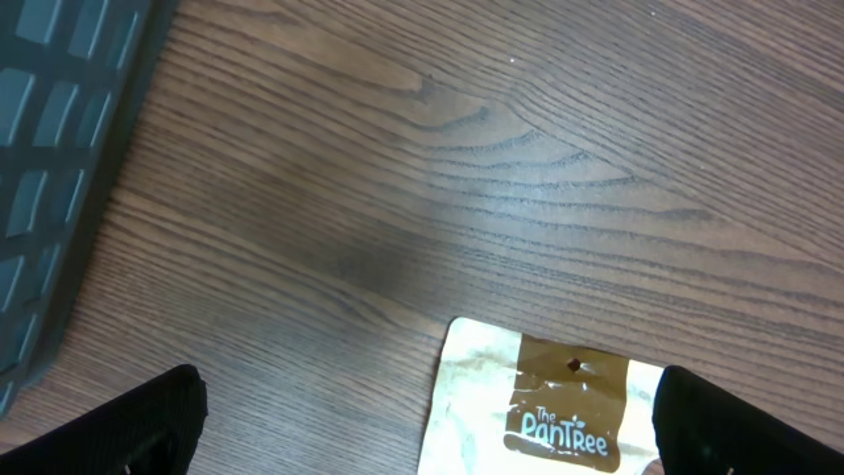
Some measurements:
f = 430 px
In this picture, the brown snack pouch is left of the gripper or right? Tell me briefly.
Right, as far as I can tell.
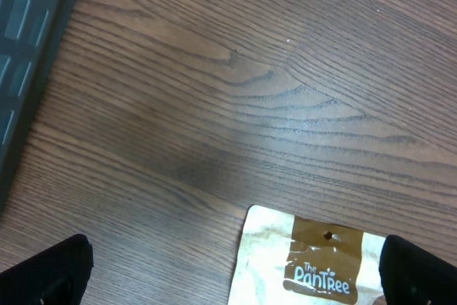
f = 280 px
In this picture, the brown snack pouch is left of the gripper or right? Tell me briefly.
Right, as far as I can tell.
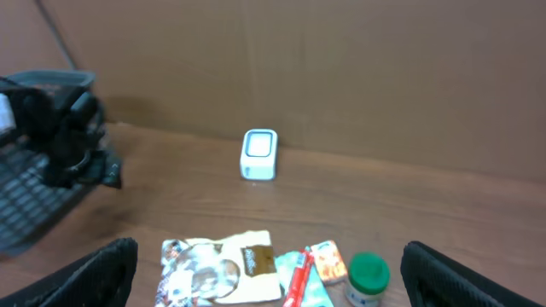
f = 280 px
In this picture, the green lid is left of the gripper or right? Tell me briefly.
Right, as far as I can tell.
